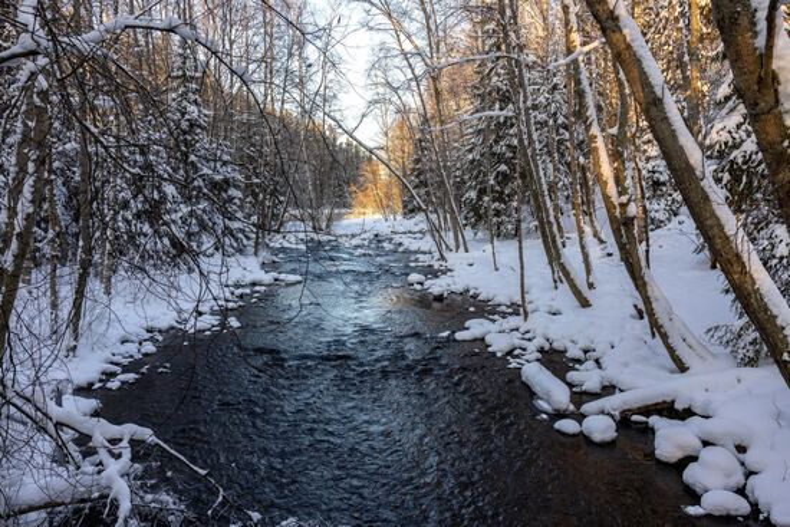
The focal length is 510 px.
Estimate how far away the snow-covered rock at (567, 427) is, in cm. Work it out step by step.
Edges: (553, 426), (581, 427)
Real span ≈ 32.5 cm
Span in pixels = √((581 − 553)² + (427 − 426)²) = 28 px
Depth = focal length × real span / span in pixels = 510 × 32.5 / 28 = 592.0 cm
